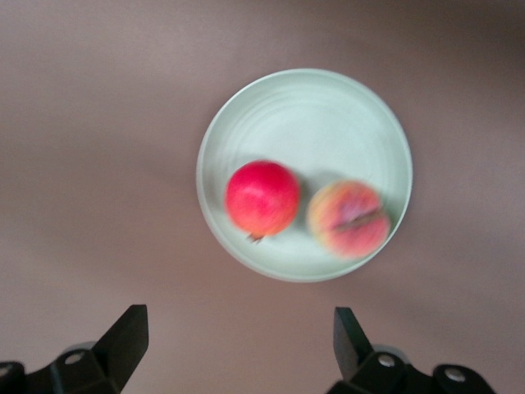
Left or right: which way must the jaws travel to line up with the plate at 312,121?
Right
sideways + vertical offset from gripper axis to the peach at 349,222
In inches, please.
Right by 3.5 inches / up by 0.9 inches
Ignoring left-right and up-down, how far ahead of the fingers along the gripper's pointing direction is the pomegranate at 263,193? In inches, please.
5.5 inches
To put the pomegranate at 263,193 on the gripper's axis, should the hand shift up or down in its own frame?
Up
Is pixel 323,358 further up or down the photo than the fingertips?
Down
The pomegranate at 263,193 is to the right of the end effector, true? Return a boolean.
True
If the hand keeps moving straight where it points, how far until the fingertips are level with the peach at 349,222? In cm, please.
12.8 centimetres
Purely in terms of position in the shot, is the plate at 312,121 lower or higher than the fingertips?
Higher
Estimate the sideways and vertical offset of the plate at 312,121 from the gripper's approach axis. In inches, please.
Right by 2.5 inches / up by 4.8 inches
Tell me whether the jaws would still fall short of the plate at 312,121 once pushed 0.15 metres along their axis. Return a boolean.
True
